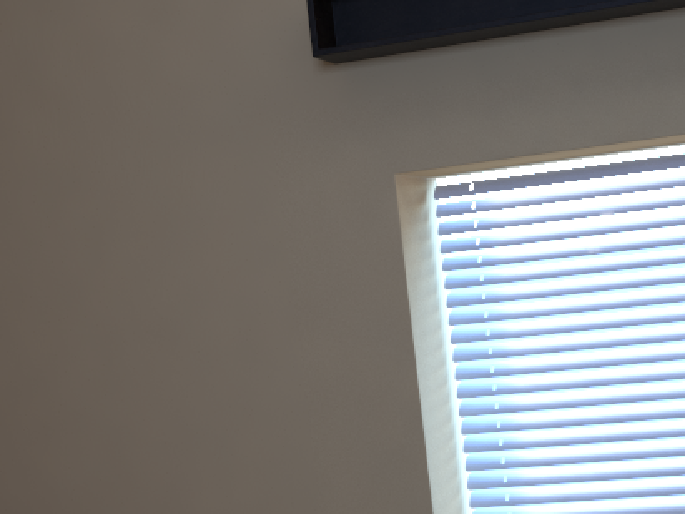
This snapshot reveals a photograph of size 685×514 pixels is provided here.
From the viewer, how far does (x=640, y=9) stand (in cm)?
419

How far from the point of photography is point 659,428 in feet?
15.3

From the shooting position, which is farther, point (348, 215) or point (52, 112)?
point (52, 112)

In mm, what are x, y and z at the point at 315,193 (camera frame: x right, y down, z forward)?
(-86, -199, 4640)

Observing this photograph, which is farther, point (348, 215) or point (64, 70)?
point (64, 70)

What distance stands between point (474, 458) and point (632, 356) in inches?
24.7

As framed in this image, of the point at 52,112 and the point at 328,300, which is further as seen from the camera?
the point at 52,112

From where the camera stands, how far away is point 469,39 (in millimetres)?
4400

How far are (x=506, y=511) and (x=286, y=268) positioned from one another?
1.08 metres

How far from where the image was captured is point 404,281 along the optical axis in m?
4.55

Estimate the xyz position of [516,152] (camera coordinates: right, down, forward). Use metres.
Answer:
(0.52, -0.32, 4.42)

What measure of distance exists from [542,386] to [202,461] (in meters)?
1.13

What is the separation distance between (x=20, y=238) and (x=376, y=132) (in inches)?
51.2

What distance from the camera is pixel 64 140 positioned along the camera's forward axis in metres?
4.93

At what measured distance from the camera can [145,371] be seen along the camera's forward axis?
4.85m

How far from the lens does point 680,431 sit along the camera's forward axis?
4.62m

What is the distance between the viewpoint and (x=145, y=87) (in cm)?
483

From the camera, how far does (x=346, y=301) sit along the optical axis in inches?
182

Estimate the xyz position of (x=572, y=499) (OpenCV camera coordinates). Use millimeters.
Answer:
(740, 779, 4731)

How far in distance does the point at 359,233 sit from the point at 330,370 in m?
0.44

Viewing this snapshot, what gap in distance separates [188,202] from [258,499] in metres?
0.98
